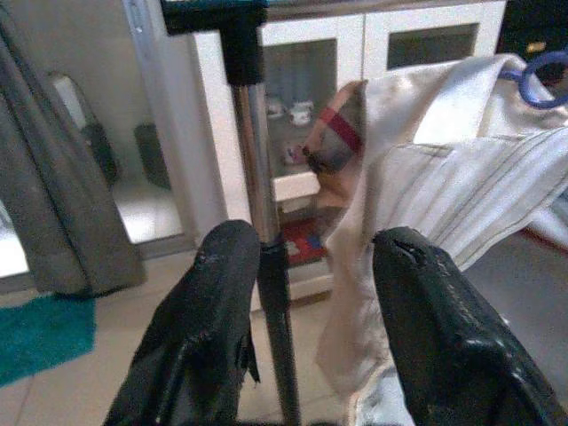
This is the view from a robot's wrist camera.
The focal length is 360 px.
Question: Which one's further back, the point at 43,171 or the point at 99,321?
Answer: The point at 99,321 sits farther back.

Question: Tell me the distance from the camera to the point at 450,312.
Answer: It's roughly 65 millimetres from the lens.

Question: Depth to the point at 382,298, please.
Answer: About 91 millimetres.

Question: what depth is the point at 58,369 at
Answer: 987 millimetres or so.

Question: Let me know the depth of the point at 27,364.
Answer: 1006 millimetres from the camera.

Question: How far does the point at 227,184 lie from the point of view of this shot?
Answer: The depth is 881 millimetres.

